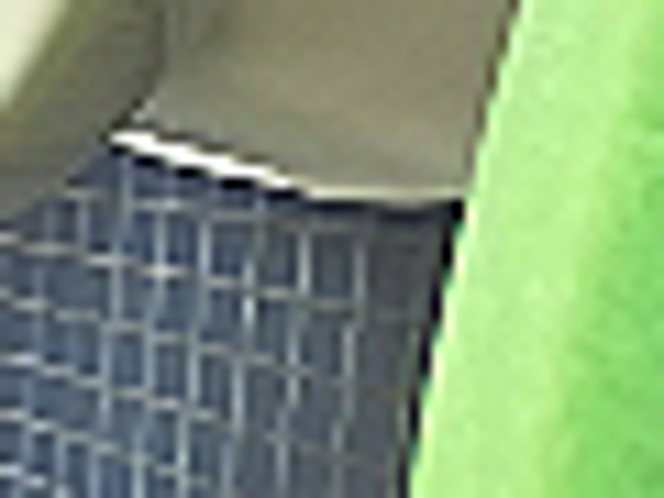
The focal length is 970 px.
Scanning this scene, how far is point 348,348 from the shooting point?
664mm

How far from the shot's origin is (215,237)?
75.1 centimetres

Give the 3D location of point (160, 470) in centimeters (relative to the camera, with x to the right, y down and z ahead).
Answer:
(-13.1, 17.4, 78.2)

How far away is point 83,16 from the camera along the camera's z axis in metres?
0.244

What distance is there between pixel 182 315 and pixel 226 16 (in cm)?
40.3

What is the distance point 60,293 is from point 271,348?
24.7cm

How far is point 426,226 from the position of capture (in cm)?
62.8

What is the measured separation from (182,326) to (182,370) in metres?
0.034

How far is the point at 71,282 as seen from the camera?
86.1 cm

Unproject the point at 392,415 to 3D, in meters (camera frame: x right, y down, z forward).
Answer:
(0.042, 0.110, 0.638)

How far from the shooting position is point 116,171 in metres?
0.833

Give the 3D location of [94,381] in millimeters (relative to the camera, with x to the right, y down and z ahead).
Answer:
(-192, 111, 837)

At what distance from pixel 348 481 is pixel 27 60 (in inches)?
18.47

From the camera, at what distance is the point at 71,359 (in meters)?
0.858

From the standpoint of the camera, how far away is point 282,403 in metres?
0.701

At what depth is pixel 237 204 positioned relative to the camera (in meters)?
0.737
